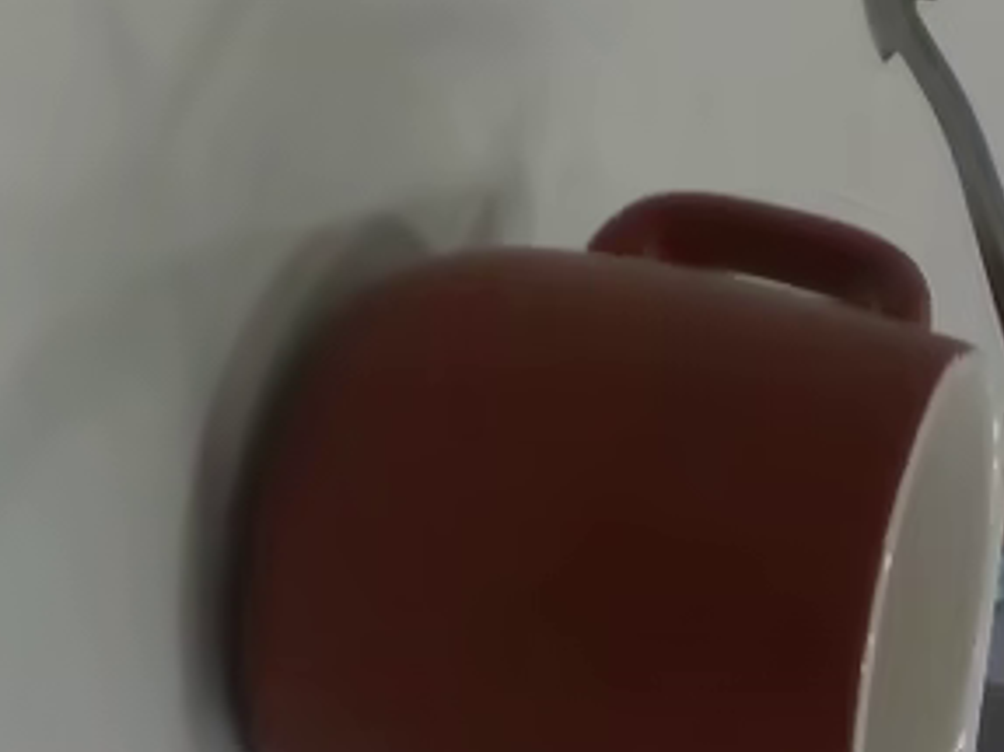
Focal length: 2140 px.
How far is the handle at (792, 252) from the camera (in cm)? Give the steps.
Actual size ≈ 5.3 cm
Edges: (617, 213), (924, 283)
Apparent size = √((924 - 617)² + (283 - 213)²) = 315 px
Distance = focal length × actual size / apparent size = 2140 × 5.3 / 315 = 36.0 cm
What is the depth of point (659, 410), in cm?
27.6
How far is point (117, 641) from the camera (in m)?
0.27
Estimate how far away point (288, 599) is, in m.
0.29
